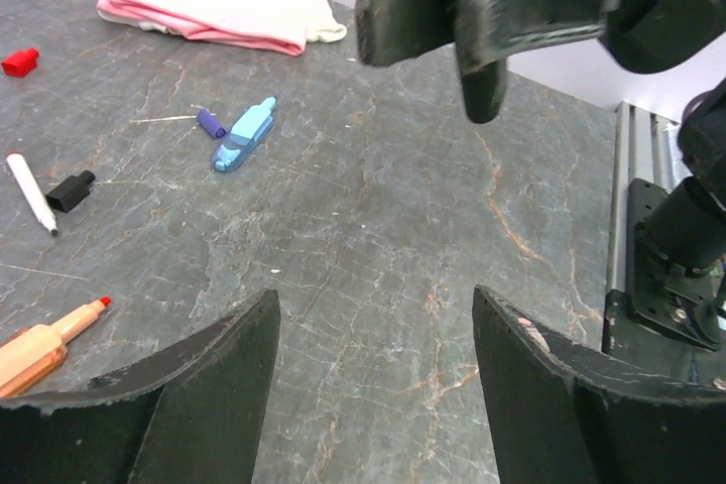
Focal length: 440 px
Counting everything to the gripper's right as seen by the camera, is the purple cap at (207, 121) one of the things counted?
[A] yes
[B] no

B

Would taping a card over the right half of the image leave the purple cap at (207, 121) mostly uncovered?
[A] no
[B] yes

B

